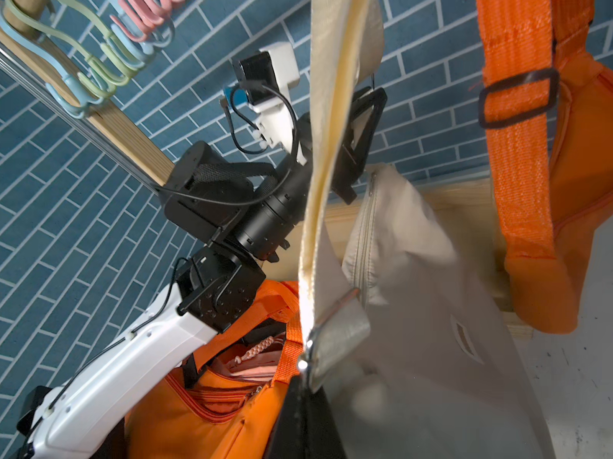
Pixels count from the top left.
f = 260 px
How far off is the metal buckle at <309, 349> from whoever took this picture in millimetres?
78 millimeters.
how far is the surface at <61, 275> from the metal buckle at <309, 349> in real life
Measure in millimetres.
811 millimeters.
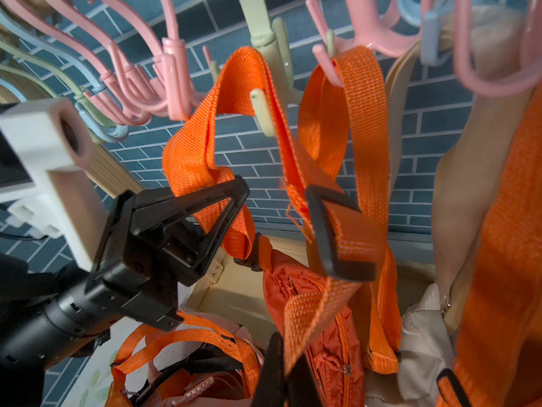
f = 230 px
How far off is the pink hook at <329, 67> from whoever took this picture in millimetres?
127 millimeters.
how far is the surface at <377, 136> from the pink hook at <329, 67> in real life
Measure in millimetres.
45 millimeters.
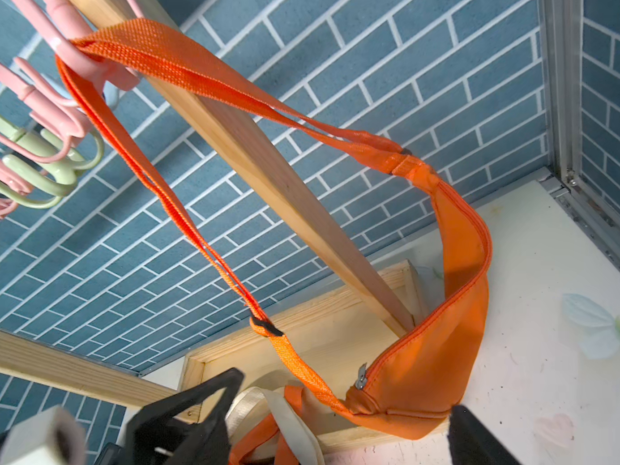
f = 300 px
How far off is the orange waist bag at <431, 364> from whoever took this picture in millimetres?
304 millimeters.
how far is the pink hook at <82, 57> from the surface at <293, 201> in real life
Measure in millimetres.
150 millimeters.
